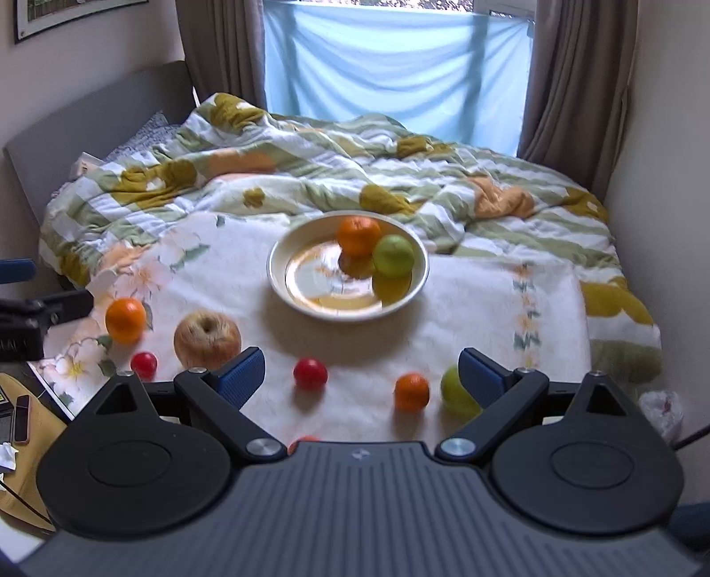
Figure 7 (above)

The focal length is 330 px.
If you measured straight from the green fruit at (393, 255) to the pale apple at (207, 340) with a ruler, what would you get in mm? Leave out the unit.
224
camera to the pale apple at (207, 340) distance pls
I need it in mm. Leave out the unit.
278
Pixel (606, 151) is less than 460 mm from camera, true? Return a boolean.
False
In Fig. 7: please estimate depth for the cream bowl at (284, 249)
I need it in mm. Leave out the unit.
424
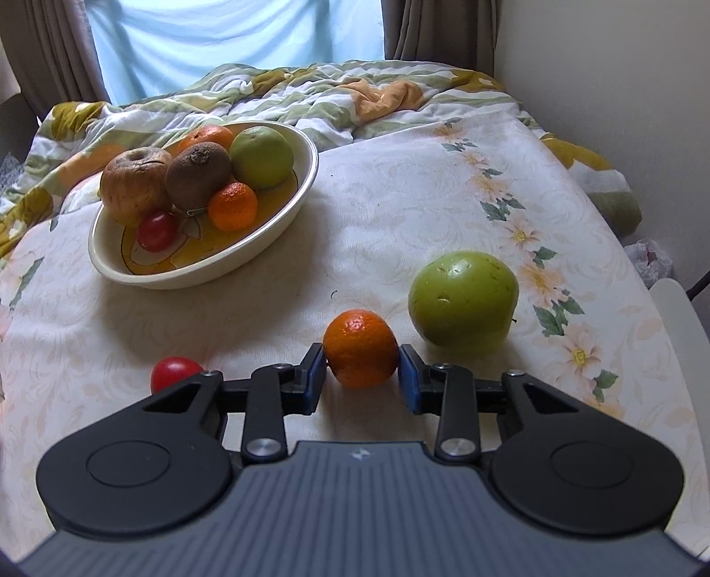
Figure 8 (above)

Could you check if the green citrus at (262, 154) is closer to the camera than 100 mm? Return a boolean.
False
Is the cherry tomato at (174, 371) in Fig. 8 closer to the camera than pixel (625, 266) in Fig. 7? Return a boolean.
True
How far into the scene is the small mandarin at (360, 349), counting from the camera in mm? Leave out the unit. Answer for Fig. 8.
122
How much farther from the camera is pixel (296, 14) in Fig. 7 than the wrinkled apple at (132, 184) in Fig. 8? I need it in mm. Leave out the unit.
1037
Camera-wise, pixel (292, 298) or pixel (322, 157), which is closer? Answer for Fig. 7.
pixel (292, 298)
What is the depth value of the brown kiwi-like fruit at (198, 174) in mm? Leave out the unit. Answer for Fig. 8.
194
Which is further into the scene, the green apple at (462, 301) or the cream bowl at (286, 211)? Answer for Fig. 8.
cream bowl
